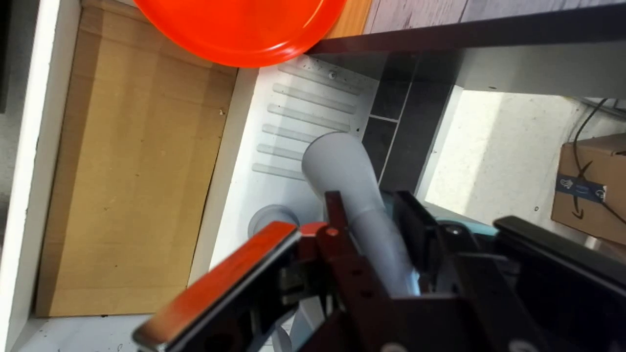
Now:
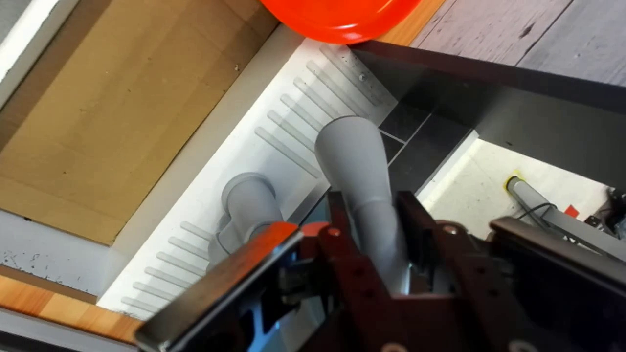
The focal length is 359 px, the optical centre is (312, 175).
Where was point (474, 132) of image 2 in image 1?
[457, 87]
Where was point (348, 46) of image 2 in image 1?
[303, 54]
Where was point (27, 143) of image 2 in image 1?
[76, 255]
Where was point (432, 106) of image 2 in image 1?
[407, 77]
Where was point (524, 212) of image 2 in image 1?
[589, 110]
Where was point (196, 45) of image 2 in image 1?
[176, 109]
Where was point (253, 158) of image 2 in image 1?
[261, 193]
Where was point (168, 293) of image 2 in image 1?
hidden
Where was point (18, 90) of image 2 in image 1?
[49, 215]
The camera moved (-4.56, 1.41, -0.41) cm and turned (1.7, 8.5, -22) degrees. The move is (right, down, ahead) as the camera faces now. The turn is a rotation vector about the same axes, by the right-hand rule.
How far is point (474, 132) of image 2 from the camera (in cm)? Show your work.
Match in image 1: (457, 87)
Lens distortion: small
With the camera's turn undone = (457, 87) rotated by (-1.7, -8.5, 22) degrees = (418, 150)
Shift in x = 418 - 474 = -56 px
Pixels from centre = 418 - 312 = 106 px
Depth = (focal length × move right - pixels from centre × move ahead) / shift = (359 × (-4.56) - 106 × (-0.41)) / (-56) = (-1637.04 - (-43.46)) / (-56) = -1593.58 / (-56) = 28.5 cm
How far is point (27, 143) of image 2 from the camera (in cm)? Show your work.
Match in image 1: (76, 255)
Lens distortion: small
With the camera's turn undone = (76, 255) rotated by (-1.7, -8.5, 22) degrees = (-27, 159)
Shift in x = -27 - 27 = -54 px
Pixels from centre = -27 - 312 = -339 px
Depth = (focal length × move right - pixels from centre × move ahead) / shift = (359 × (-4.56) - (-339) × (-0.41)) / (-54) = (-1637.04 - 138.99) / (-54) = -1776.03 / (-54) = 32.9 cm
